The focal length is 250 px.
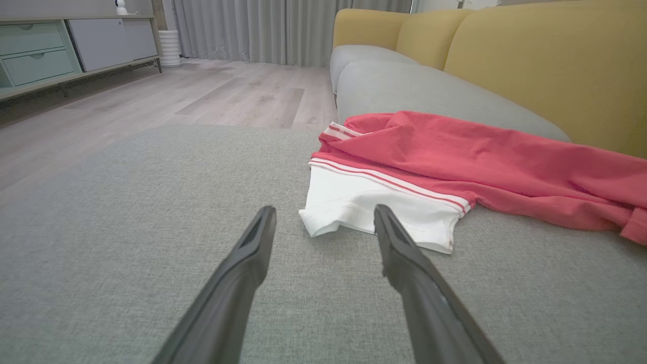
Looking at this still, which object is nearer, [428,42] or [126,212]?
[126,212]

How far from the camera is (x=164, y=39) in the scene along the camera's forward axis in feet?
7.99

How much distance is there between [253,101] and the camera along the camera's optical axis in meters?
1.78

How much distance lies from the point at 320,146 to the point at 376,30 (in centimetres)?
255.3

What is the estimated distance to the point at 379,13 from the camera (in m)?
2.31

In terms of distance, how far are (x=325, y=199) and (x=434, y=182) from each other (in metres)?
0.11

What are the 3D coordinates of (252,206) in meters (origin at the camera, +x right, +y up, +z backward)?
(-0.062, -0.011, -0.218)

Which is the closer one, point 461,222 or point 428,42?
point 461,222

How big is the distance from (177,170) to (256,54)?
3.57 m

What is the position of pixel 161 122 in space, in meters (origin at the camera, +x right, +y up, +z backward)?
(-0.892, 0.395, -1.335)

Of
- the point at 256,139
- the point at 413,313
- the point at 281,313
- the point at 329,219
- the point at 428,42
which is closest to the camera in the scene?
the point at 413,313

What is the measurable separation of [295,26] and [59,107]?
8.551ft

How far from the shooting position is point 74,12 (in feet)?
5.57

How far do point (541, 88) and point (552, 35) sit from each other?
0.549 ft

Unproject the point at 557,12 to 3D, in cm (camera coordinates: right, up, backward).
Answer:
(75.3, 58.4, -73.8)

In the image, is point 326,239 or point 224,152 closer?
point 326,239

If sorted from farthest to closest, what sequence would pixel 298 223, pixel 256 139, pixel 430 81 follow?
1. pixel 430 81
2. pixel 256 139
3. pixel 298 223

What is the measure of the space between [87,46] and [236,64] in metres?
1.70

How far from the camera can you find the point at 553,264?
0.18 meters

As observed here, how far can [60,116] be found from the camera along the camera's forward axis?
4.367ft

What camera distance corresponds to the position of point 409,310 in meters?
0.07

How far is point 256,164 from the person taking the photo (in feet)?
0.93

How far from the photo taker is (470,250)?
0.19m
